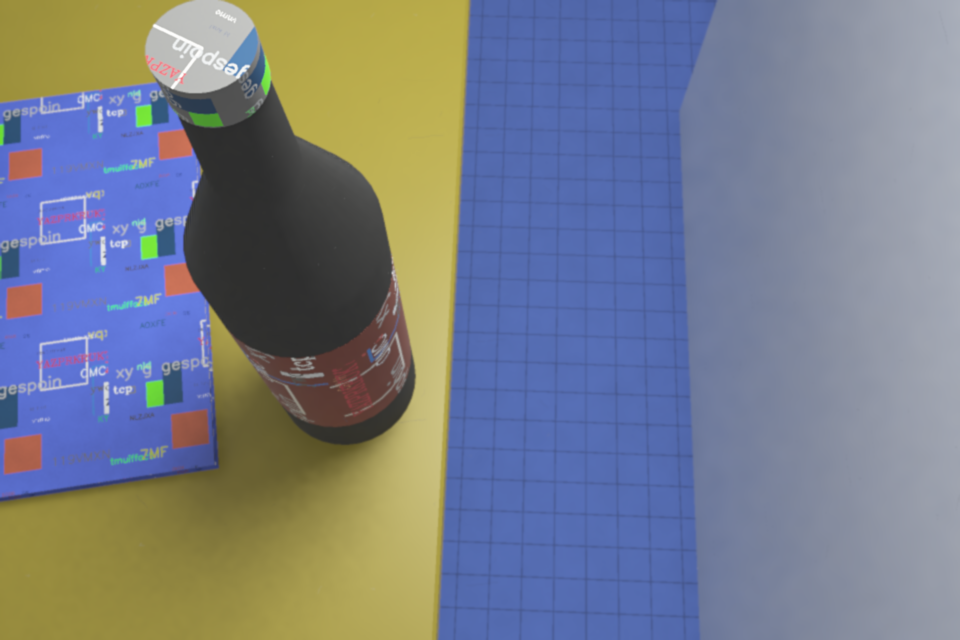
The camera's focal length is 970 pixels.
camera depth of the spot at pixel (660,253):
161 cm
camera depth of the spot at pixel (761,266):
114 cm
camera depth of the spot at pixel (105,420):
52 cm
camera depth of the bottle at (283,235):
33 cm
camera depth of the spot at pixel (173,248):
56 cm
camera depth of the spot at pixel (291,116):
60 cm
